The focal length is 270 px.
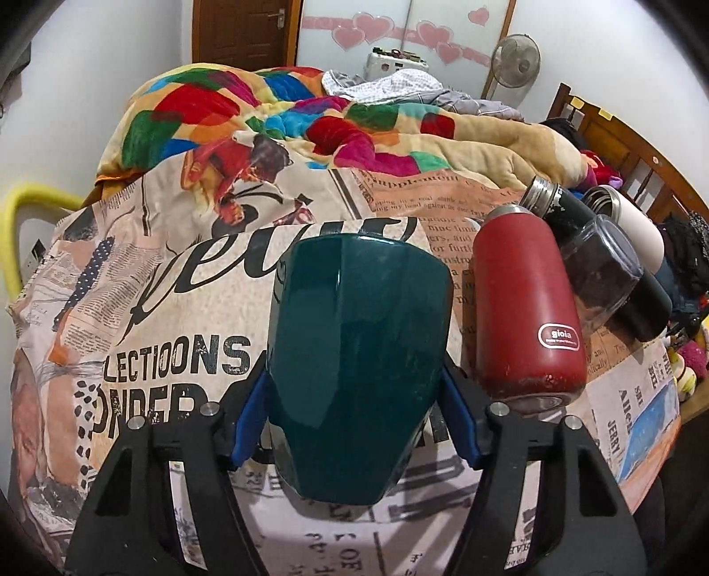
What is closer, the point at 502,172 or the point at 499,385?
the point at 499,385

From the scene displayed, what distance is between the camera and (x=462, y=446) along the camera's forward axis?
69mm

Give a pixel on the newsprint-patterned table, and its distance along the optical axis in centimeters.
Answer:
[168,319], 14.1 centimeters

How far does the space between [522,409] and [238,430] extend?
0.12 meters

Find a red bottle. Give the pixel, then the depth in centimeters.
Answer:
(527, 310), 10.3 centimeters

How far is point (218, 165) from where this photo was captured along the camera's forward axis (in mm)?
292

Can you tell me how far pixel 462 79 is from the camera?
150.2cm

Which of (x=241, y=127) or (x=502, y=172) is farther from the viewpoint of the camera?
(x=502, y=172)

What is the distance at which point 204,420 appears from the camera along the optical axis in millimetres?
67

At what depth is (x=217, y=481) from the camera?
47mm

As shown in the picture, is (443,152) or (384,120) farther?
(384,120)

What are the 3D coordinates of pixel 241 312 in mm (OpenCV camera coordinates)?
(-65, 15, 147)

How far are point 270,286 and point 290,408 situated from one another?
9.2 centimetres

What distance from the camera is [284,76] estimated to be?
0.60 meters

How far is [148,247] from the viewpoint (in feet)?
0.96

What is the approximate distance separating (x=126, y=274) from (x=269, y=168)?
0.23m

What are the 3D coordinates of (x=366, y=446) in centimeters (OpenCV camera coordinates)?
(0.4, 5.4, 7.9)

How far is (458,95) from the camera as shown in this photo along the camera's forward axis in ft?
1.88

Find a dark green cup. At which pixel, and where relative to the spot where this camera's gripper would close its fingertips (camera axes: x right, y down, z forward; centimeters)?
[354, 363], offset (0.0, -1.2, -5.2)

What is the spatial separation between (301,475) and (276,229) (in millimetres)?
158
